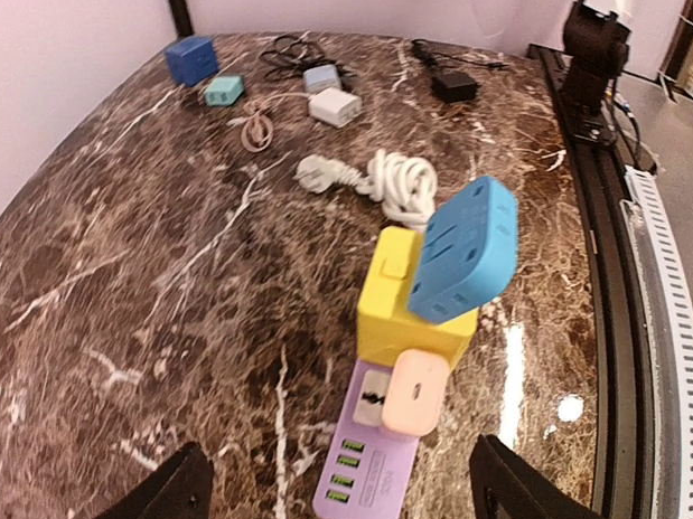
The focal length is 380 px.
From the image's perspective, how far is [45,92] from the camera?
1.417 ft

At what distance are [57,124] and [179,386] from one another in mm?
516

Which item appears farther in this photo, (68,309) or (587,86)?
(587,86)

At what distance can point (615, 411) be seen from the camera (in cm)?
22.7

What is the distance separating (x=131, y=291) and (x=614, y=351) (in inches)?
16.30

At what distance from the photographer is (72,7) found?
42.1cm

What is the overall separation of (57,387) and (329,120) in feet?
1.280

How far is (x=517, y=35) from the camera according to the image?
586 mm

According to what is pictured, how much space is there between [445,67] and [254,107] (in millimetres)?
285

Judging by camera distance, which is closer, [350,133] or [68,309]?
[68,309]

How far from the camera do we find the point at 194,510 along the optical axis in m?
0.077

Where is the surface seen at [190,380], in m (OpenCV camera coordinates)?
(-0.114, 0.090, 0.257)

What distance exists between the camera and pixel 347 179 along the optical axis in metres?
0.349

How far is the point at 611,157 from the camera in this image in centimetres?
39.5

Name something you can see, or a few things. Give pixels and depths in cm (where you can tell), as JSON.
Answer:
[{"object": "blue adapter", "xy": [466, 253], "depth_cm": 15.1}, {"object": "white cable", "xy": [399, 173]}, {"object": "pink plug", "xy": [419, 393], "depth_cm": 17.9}, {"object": "purple power strip", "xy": [364, 482], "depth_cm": 19.0}, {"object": "tabletop", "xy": [153, 269], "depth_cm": 31.7}, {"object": "yellow cube adapter", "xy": [393, 308], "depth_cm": 18.5}]

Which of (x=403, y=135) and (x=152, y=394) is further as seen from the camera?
(x=403, y=135)

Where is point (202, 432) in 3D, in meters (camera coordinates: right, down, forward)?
(-0.099, 0.120, 0.235)

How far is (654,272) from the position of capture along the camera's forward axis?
0.292 metres
